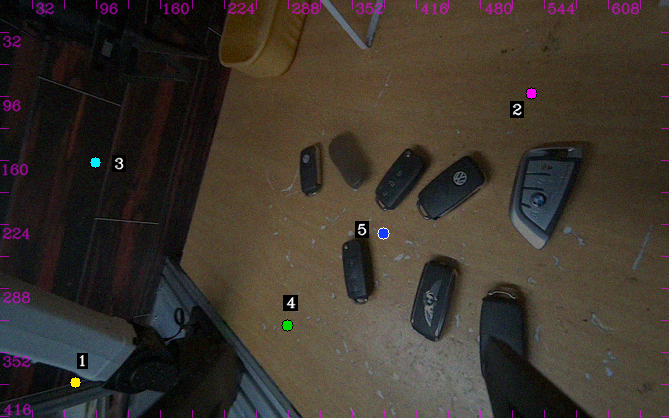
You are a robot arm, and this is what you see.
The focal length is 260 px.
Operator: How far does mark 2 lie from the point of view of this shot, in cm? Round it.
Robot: about 22 cm
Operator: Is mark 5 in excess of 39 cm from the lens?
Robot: nope
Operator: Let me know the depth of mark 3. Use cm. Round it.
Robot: about 58 cm
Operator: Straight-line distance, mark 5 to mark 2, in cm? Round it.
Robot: about 19 cm
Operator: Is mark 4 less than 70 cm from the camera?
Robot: yep
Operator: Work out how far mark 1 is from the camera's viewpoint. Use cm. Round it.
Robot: about 66 cm
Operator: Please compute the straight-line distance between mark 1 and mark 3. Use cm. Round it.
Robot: about 49 cm
